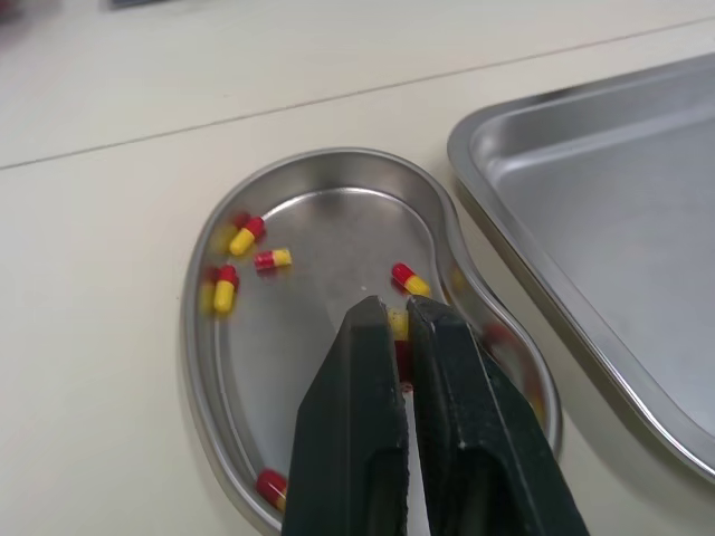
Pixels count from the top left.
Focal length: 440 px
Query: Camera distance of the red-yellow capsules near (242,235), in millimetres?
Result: 202 millimetres
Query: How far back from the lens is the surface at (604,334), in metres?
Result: 0.149 metres
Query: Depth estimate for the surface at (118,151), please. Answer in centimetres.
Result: 25.4 centimetres
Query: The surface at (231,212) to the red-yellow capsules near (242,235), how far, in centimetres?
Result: 1.2 centimetres
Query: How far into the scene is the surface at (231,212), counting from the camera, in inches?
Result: 7.7 inches
